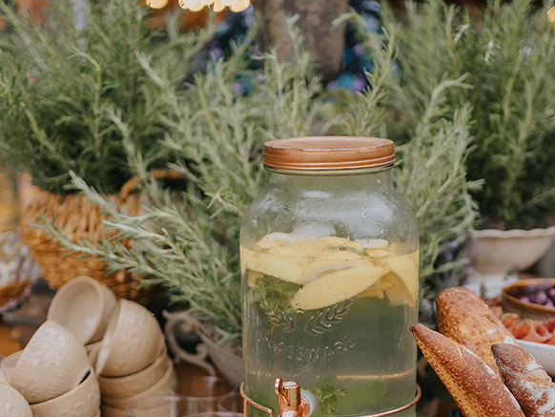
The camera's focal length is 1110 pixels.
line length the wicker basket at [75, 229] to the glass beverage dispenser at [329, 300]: 0.465 m
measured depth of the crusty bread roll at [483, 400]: 0.908 m
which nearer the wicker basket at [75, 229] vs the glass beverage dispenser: the glass beverage dispenser
